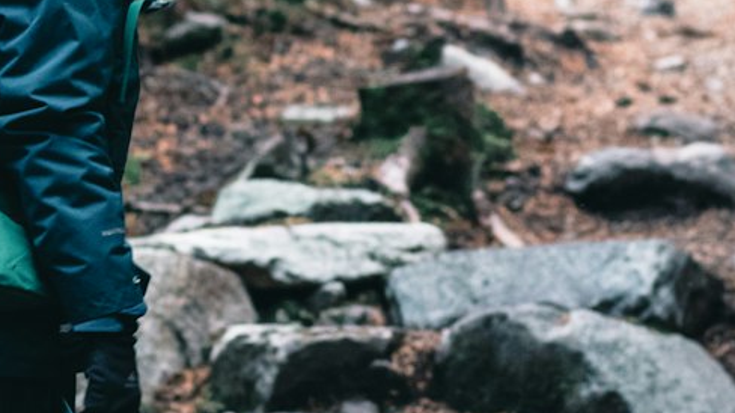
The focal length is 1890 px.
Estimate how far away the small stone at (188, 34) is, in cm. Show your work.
Opposite edges: (149, 45), (226, 25)
True span ≈ 34.3 cm
Span in the image = √((226 - 149)² + (45 - 25)²) = 80 px
Distance = focal length · true span / span in the image = 1890 · 34.3 / 80 = 810.3 cm
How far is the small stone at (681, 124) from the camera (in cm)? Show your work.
Opposite edges: (636, 115), (719, 134)
True span ≈ 36.8 cm
Span in the image = √((719 - 636)² + (134 - 115)²) = 85 px
Distance = focal length · true span / span in the image = 1890 · 36.8 / 85 = 818.3 cm
